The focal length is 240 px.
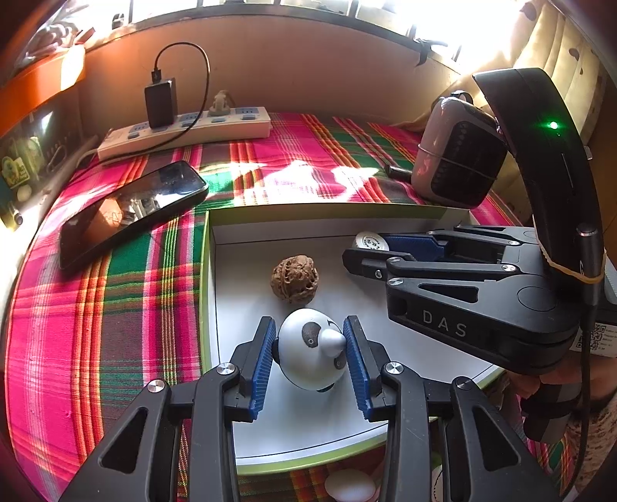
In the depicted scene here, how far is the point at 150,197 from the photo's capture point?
17.4 cm

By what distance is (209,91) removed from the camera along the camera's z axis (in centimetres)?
32.3

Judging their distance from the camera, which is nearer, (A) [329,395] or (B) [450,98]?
(A) [329,395]

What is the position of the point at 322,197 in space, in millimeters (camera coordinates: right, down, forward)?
(13, -62, 222)

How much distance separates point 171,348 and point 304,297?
0.288 ft

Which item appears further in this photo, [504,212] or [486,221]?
[504,212]

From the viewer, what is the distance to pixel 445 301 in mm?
73

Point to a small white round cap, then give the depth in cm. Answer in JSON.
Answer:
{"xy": [368, 241], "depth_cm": 16.5}

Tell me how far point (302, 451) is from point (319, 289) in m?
0.103

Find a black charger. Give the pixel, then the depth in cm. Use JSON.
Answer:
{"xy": [160, 102], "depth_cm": 21.1}

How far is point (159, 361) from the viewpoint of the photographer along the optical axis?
11.2 cm

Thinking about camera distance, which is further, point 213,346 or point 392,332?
point 392,332

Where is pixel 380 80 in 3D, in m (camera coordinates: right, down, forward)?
(0.145, -0.370, 0.362)

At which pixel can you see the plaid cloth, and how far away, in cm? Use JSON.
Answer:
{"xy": [116, 309], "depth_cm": 12.2}

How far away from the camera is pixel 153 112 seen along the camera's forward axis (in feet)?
0.711

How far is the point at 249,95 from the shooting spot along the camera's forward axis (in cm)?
35.1

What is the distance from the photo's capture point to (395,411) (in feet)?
0.204

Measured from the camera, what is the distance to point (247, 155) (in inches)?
9.98

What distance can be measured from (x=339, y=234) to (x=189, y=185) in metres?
0.141

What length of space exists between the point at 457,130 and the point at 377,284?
18.3cm
